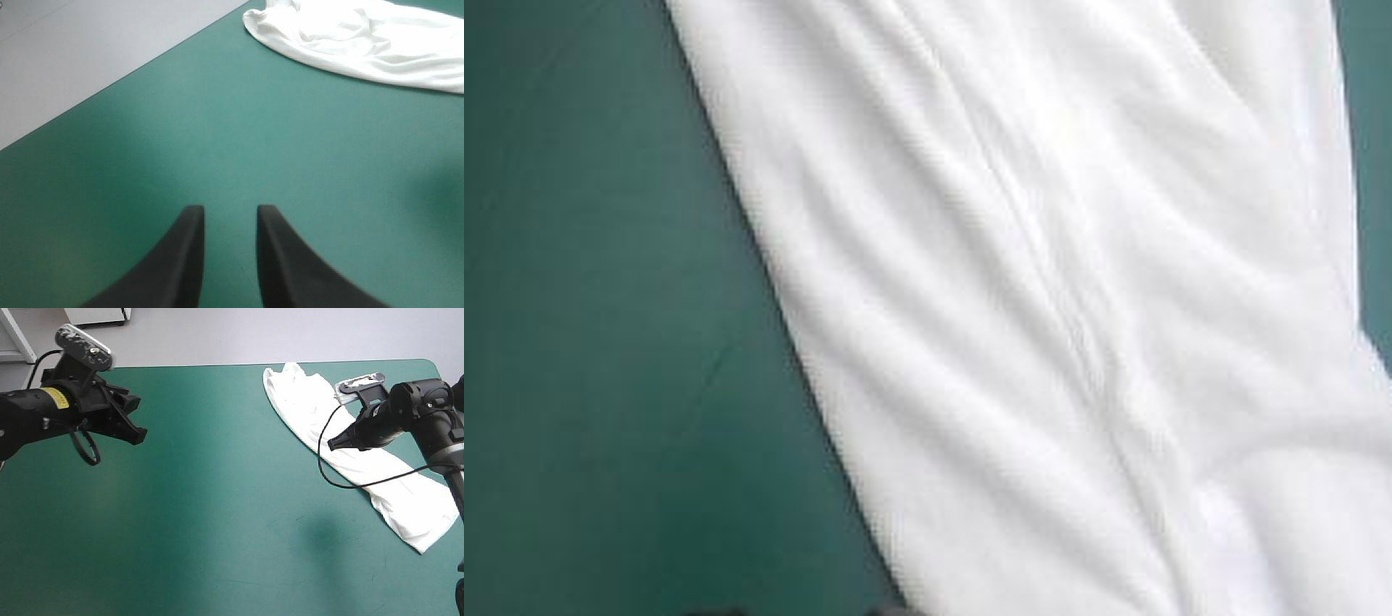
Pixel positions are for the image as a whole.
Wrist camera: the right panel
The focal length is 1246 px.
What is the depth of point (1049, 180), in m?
0.30
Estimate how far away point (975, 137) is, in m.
0.30
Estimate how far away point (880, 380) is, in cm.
30.0
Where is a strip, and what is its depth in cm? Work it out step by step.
Pixel: (1087, 329)
Opposite edges: (861, 509), (1371, 344)
Size in the image = sqrt((1371 - 861)**2 + (509 - 344)**2) = 536 px
Real size ~ 13.2 cm
Depth = focal length * real size / size in the image = 1246 * 13.2 / 536 = 30.7 cm
